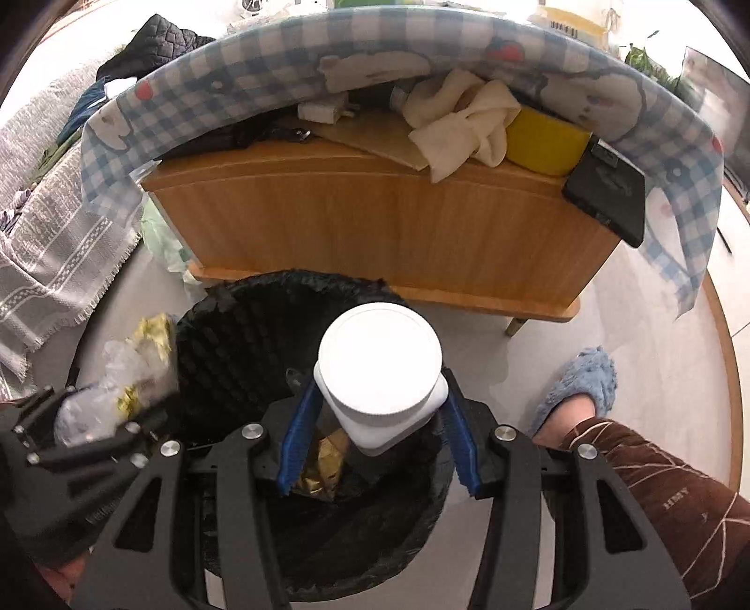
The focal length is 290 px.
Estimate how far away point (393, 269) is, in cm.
32.8
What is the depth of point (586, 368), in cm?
38.9
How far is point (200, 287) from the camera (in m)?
0.52
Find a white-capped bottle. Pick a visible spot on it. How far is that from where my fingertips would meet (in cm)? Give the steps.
Where the fingertips would meet: pixel (384, 385), depth ≈ 12.9 cm
White-capped bottle: pixel (381, 375), depth ≈ 8.0 cm
Forward = object depth - fingertip depth = 8.0 - 12.9 = -4.9 cm
Right of the fingertips ≈ -0.1 cm
Down from the fingertips ≈ -1.7 cm
Straight-line distance = sqrt(forward^2 + right^2 + down^2) = sqrt((-4.9)^2 + (-0.1)^2 + (-1.7)^2) = 5.2 cm
